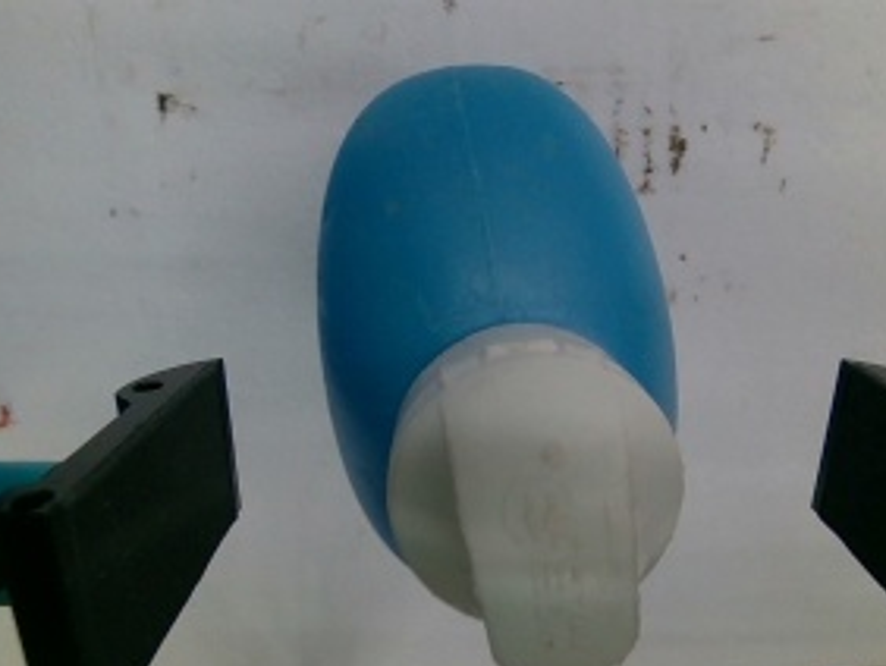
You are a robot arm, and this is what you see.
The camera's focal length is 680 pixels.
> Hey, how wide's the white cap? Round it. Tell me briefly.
The width of the white cap is 3 cm.
